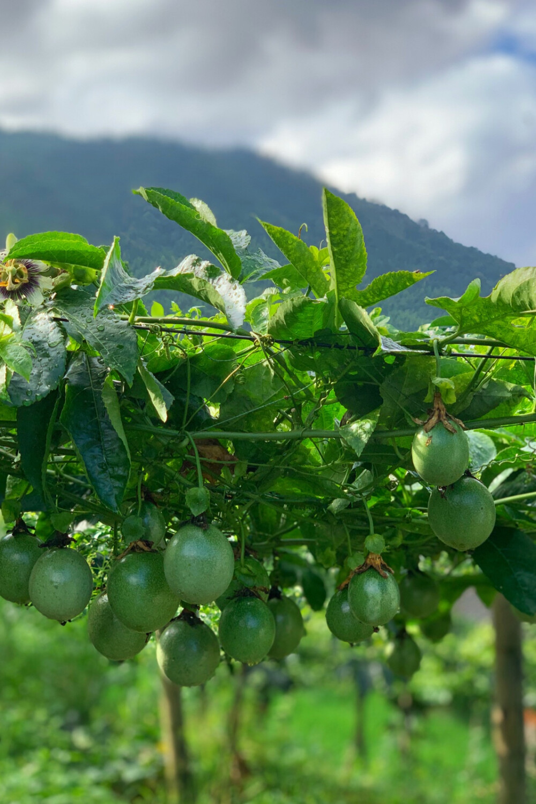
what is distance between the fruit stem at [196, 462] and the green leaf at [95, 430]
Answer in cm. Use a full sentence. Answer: The actual distance between the fruit stem at [196, 462] and the green leaf at [95, 430] is close to 9.0 centimetres.
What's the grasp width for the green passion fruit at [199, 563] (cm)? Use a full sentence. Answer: The green passion fruit at [199, 563] is roughly 5.6 centimetres across.
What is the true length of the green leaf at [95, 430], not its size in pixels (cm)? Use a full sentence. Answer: The estimate for the length of the green leaf at [95, 430] is 12.9 centimetres.
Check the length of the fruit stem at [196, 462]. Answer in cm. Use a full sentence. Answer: A ruler laid along the fruit stem at [196, 462] would read about 4.5 centimetres.
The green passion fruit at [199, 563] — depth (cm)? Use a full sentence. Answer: The z-distance from the camera to the green passion fruit at [199, 563] is 91.7 centimetres.
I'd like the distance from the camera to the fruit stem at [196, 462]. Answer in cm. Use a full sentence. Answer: The fruit stem at [196, 462] is at a depth of 91.9 centimetres.
